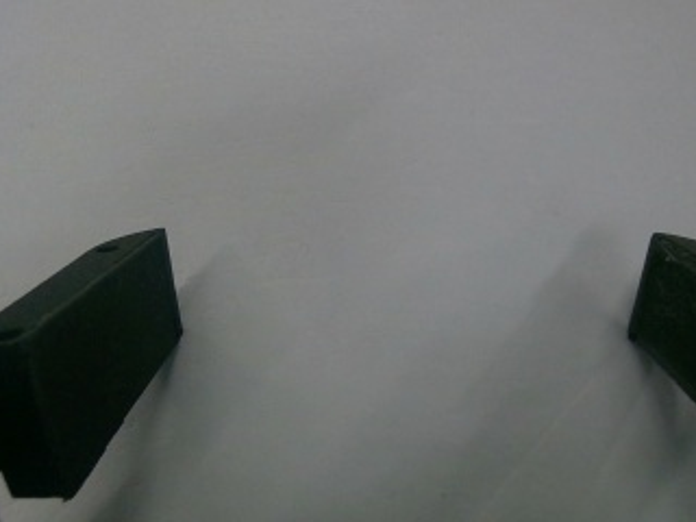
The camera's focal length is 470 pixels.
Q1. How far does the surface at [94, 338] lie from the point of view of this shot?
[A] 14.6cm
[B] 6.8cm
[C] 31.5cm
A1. [B] 6.8cm

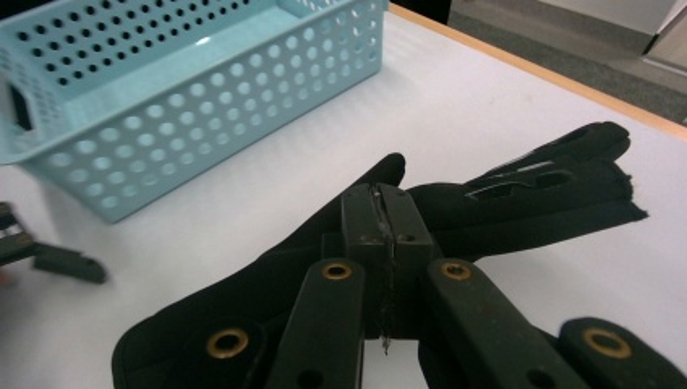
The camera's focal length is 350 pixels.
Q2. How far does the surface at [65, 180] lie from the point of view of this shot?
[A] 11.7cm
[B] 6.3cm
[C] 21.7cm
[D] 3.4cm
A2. [C] 21.7cm

